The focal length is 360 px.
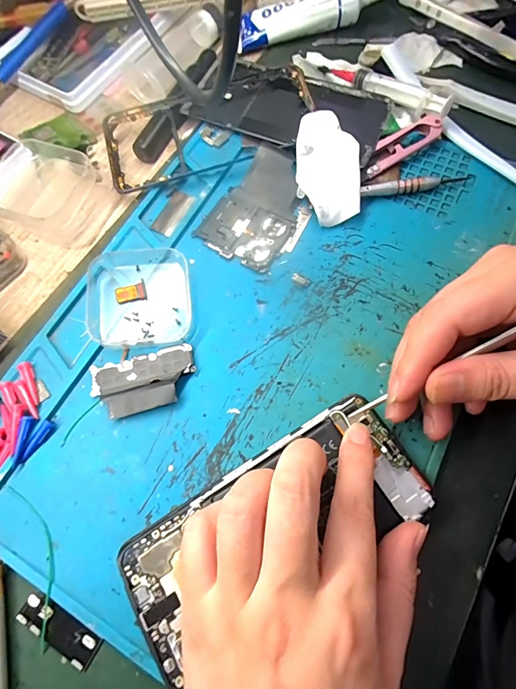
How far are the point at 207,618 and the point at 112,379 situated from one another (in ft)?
0.435

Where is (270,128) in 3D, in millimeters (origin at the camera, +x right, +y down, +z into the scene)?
(9, -163, 272)

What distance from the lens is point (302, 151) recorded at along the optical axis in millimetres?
252

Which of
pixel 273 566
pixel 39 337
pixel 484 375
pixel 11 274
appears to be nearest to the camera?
pixel 273 566

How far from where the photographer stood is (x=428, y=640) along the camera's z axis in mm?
172

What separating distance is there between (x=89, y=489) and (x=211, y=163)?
23.5 cm

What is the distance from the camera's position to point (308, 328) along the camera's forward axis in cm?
22.7

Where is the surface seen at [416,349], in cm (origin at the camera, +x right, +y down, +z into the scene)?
(7.4, 0.2, 16.8)

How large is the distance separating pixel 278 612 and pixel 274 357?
12.8 centimetres

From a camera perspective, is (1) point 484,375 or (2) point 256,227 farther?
(2) point 256,227

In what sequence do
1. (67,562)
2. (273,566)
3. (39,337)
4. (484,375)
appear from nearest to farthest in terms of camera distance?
(273,566) → (484,375) → (67,562) → (39,337)

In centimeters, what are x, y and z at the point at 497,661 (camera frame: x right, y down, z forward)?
(20.0, 26.5, 30.0)

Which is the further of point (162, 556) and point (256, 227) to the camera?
point (256, 227)

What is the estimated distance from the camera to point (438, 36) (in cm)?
30.2

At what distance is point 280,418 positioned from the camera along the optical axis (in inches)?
8.20

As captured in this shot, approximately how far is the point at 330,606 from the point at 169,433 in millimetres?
118

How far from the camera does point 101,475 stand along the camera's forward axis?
201 mm

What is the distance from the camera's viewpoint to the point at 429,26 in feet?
1.010

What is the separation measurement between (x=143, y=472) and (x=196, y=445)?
0.032m

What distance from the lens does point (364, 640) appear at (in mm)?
127

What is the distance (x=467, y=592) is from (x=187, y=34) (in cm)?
46.0

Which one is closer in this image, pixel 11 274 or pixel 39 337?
pixel 39 337

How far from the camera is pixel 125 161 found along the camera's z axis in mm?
288
